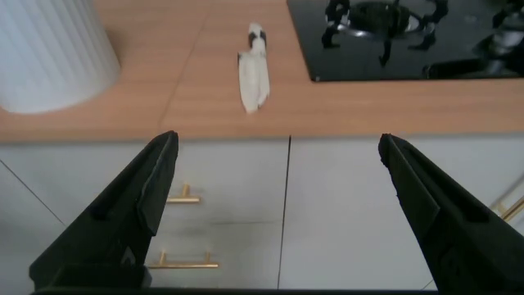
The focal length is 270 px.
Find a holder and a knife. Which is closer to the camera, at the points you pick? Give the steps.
Holder: pixel (49, 49), depth ≈ 30.5 cm
Knife: pixel (254, 70), depth ≈ 39.6 cm
Comparison: 30.5 < 39.6
Closer to the camera: holder
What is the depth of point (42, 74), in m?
0.316
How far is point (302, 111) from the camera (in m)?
0.351
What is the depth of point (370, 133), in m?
0.341
